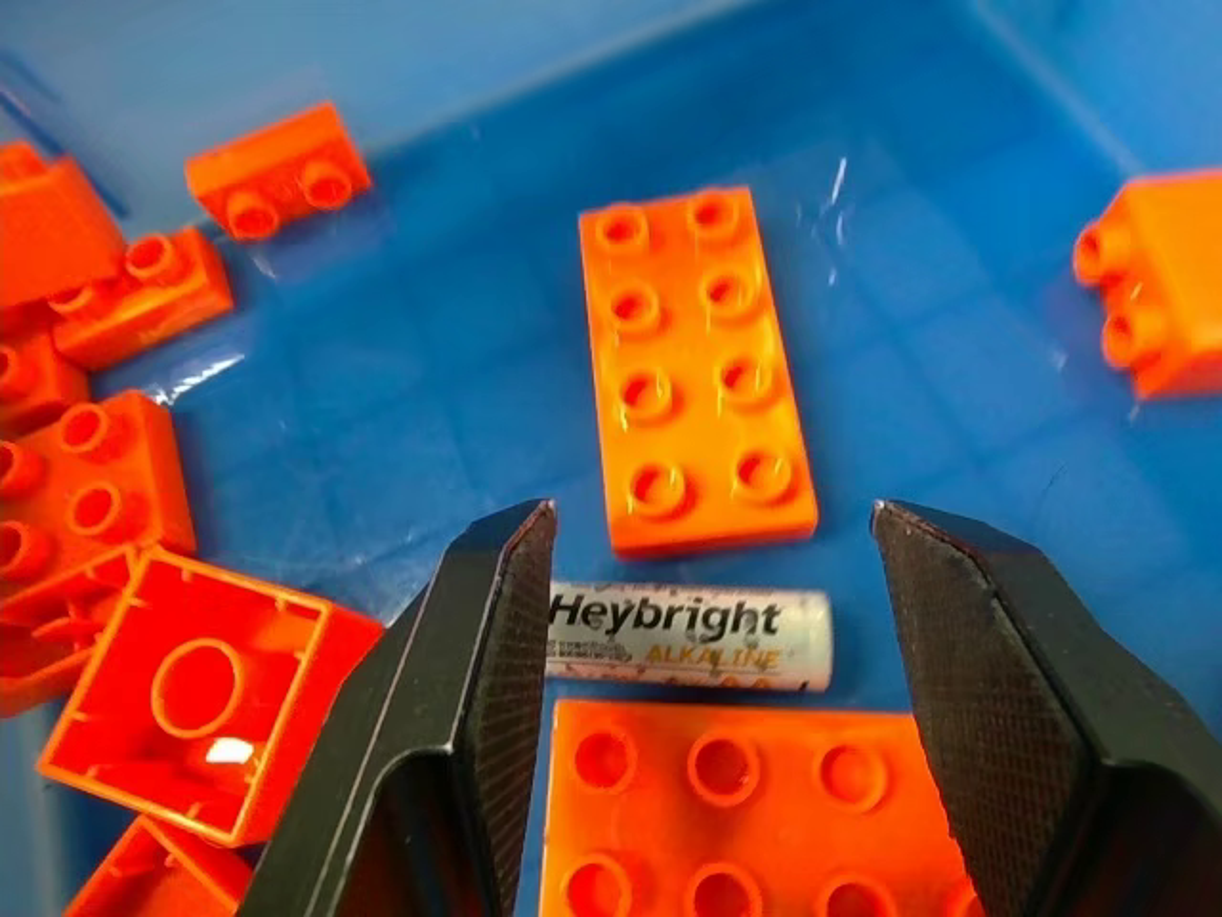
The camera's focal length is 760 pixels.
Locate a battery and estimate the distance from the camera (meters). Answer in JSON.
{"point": [686, 639], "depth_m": 0.111}
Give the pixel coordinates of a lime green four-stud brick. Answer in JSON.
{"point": null}
